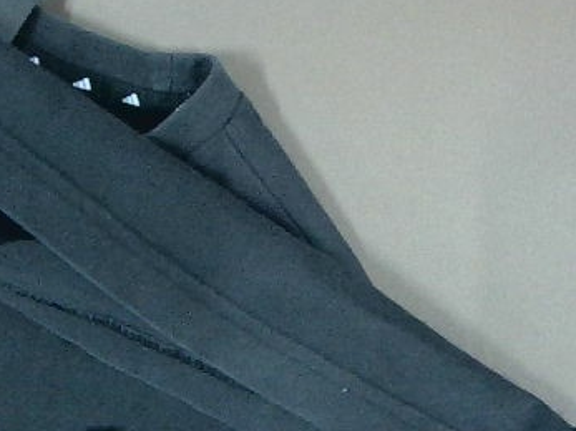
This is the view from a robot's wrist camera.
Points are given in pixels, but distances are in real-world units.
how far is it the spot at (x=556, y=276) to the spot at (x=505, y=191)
1.4 inches.
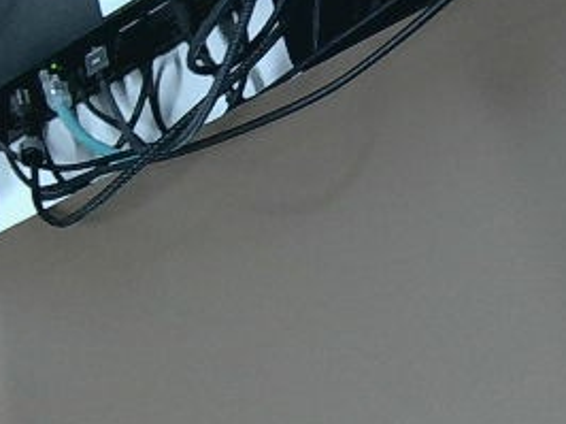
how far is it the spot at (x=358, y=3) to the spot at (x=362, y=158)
4.0 inches.
